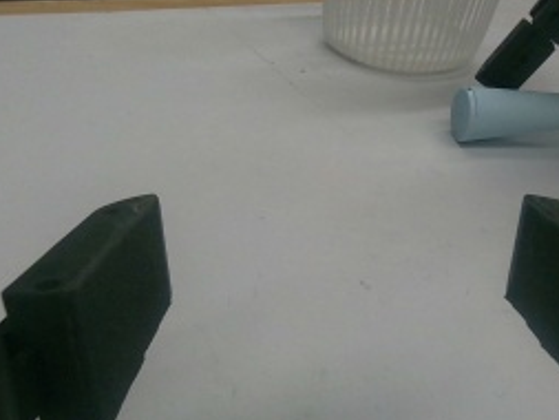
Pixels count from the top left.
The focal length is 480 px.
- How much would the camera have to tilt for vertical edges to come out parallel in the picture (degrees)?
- about 37 degrees
